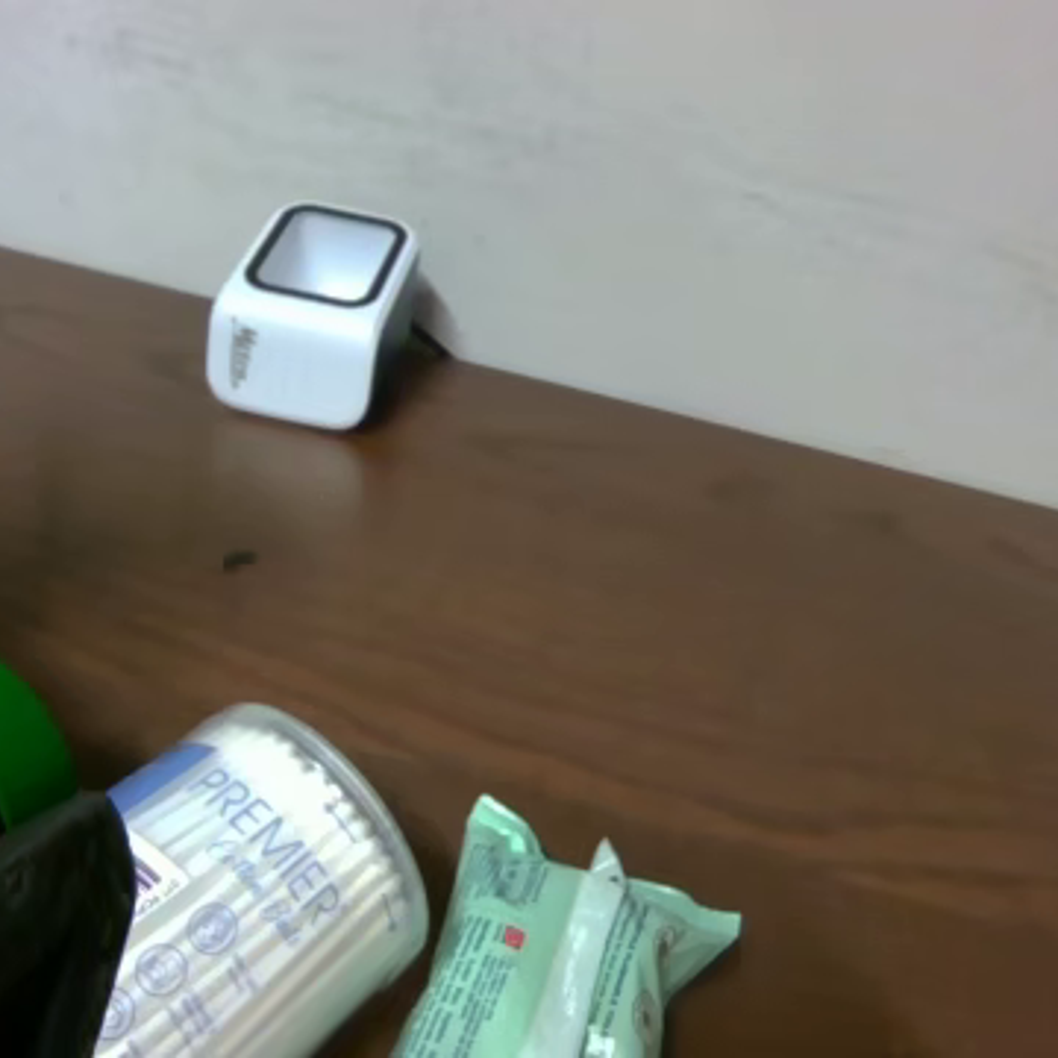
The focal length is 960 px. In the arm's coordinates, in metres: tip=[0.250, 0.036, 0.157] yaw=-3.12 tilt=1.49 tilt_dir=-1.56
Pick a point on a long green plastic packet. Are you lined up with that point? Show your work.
Long green plastic packet: pixel (577, 944)
Spot straight below the gripper: below the image
Offset right in the image ≈ 0.017 m
Offset up in the image ≈ 0.092 m
Image right, in the arm's axes = (cos(yaw), sin(yaw)) = (cos(-3.12), sin(-3.12)) = (-1.000, -0.022)
Image up, in the arm's axes = (-sin(yaw), cos(yaw)) = (0.022, -1.000)
Move = offset right * image right + offset up * image up = 0.017 * (-1.000, -0.022) + 0.092 * (0.022, -1.000) = (-0.015, -0.092) m
Goal = tip + move = (0.250, 0.036) + (-0.015, -0.092) = (0.235, -0.056) m
Length of the move = sqrt((-0.015)^2 + (-0.092)^2) = 0.093 m
Lined up (within 0.02 m)? 0.093 >= 0.02, so no
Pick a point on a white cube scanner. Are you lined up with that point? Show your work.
White cube scanner: pixel (310, 327)
Spot straight below the gripper: below the image
Offset right in the image ≈ -0.131 m
Offset up in the image ≈ 0.402 m
Image right, in the arm's axes = (cos(yaw), sin(yaw)) = (cos(-3.12), sin(-3.12)) = (-1.000, -0.022)
Image up, in the arm's axes = (-sin(yaw), cos(yaw)) = (0.022, -1.000)
Move = offset right * image right + offset up * image up = -0.131 * (-1.000, -0.022) + 0.402 * (0.022, -1.000) = (0.140, -0.399) m
Goal = tip + move = (0.250, 0.036) + (0.140, -0.399) = (0.390, -0.363) m
Length of the move = sqrt(0.140^2 + (-0.399)^2) = 0.423 m
Lined up (within 0.02 m)? 0.423 >= 0.02, so no
